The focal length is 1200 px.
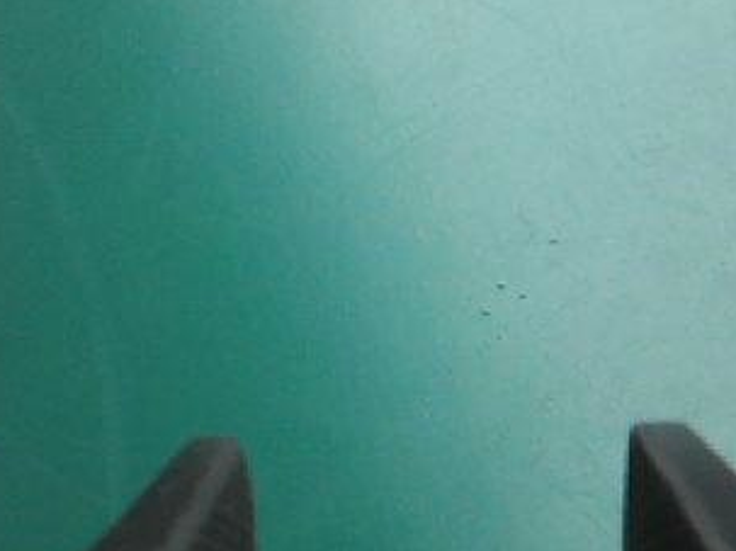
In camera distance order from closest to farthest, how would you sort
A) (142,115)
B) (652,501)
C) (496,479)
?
(652,501)
(496,479)
(142,115)

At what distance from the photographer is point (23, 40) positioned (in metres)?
0.64

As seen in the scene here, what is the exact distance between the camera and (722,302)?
0.47m

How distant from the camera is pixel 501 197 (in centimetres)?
51.5

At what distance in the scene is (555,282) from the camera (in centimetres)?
48.8

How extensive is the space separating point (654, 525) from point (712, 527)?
0.037ft

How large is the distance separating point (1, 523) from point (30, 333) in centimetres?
8.6

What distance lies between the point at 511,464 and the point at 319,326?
0.340ft

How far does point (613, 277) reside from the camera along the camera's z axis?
0.48 meters

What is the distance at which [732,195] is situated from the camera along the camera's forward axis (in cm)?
48.7

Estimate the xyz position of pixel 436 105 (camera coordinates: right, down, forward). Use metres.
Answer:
(0.031, -0.079, 0.550)

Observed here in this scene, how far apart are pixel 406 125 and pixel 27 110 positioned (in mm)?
202

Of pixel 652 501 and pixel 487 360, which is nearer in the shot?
pixel 652 501

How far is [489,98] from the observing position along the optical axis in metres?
0.54

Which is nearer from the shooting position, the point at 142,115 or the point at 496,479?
the point at 496,479

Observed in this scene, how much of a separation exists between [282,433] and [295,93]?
0.17 metres

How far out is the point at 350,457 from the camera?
0.47 m

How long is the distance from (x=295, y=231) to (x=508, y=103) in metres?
0.11

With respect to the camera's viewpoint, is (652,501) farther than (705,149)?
No

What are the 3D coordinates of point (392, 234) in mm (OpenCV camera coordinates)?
(11, -18, 521)

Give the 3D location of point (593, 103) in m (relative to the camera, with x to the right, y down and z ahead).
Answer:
(0.101, -0.077, 0.527)

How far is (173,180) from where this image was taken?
568 mm

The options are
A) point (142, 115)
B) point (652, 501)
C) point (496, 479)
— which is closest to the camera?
point (652, 501)
